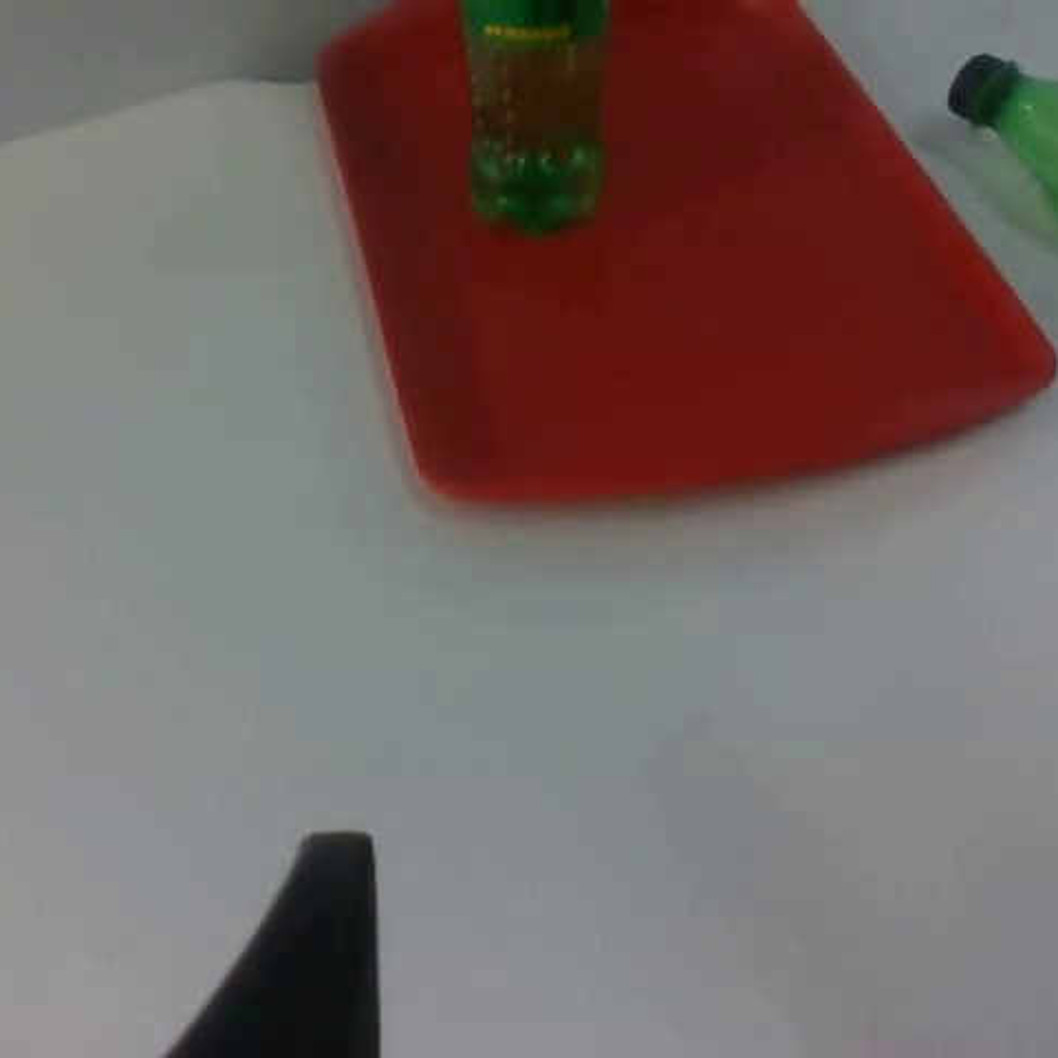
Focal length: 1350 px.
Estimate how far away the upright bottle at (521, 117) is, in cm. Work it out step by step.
Physical size ≈ 5.6 cm
Edge pixels: (472, 117), (600, 117)
Size in pixels = 600 - 472 = 128 px
Distance = focal length · physical size / size in pixels = 1350 · 5.6 / 128 = 59.1 cm
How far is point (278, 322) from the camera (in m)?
0.611
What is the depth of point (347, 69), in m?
0.720
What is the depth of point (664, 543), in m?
0.509
